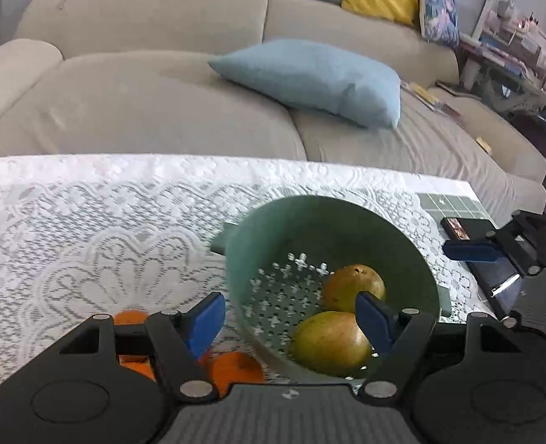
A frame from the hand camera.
depth from camera for point 158,286
Measure in cm.
Approximately 30.5 cm.
What's the extra depth of point 216,169 beyond point 308,207, in cm?
14.2 cm, approximately.
How far away does point 190,196 sit from the point where this was shot, in cm?
Approximately 41.4 cm.
is point 130,17 closer than 180 cm to the camera
Write 1 for yes and 0 for no.
1
Determine whether point 498,43 is located at a distance greater than 59 cm from the camera. Write 1 for yes and 0 for no.
1
Estimate the distance between the camera and point 509,188. Measure in cm.
It's roughly 79.6 cm from the lens.
